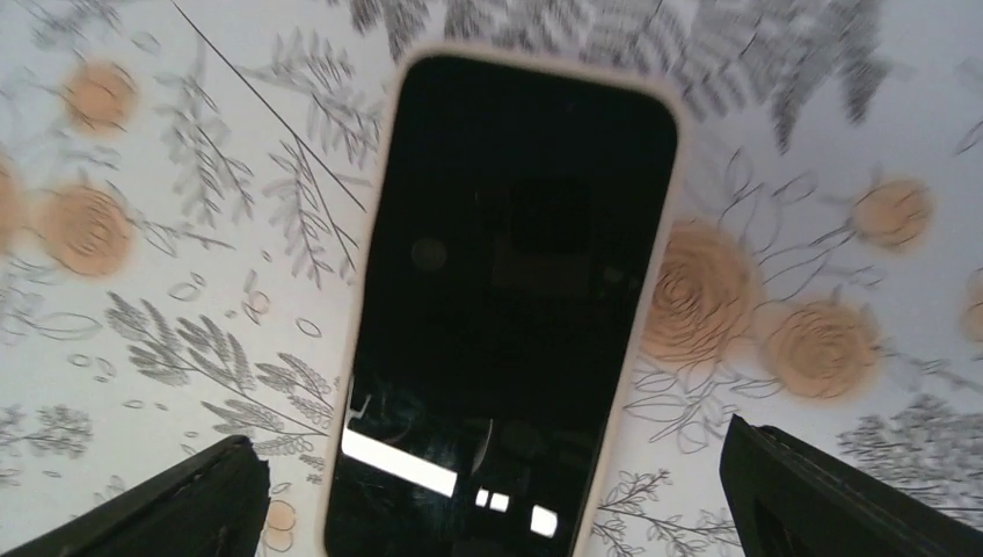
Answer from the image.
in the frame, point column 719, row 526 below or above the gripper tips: below
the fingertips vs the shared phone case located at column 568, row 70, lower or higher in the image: lower
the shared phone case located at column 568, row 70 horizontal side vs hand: right
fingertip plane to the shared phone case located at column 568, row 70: 2.7 inches
